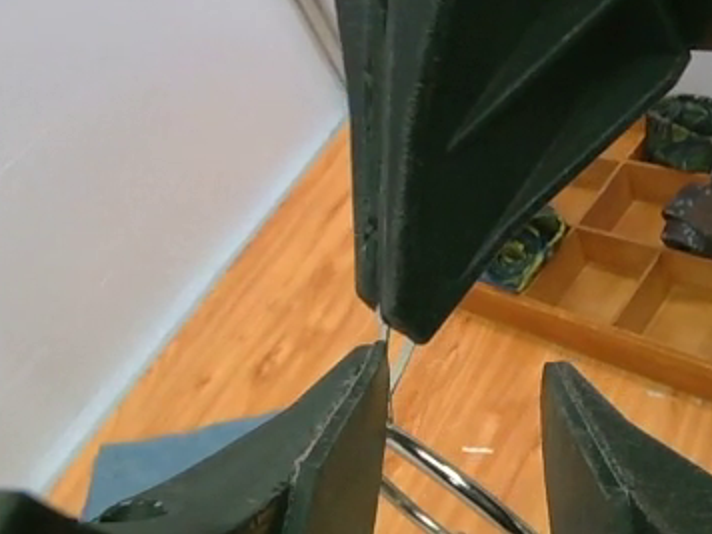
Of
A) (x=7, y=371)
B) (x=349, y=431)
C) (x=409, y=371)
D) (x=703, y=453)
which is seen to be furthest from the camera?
(x=7, y=371)

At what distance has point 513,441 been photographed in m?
0.592

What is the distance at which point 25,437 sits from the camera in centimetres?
81.3

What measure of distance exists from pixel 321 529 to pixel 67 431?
0.820 metres

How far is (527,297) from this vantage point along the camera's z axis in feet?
2.053

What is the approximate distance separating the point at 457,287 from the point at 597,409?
1.99 inches

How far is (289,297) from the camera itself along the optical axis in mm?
839

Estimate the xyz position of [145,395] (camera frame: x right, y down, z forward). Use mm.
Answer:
(-214, 132, 839)

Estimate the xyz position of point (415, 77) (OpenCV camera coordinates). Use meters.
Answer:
(0.010, -0.032, 0.133)

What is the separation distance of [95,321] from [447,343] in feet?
1.254

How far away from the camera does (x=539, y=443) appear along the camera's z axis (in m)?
0.581

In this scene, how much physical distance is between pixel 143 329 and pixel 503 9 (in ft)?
2.633

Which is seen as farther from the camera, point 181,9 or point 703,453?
point 181,9

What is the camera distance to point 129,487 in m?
0.715

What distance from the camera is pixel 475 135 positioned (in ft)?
0.465

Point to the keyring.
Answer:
(459, 477)

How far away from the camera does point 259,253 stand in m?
0.920

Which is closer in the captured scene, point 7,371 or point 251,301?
point 7,371
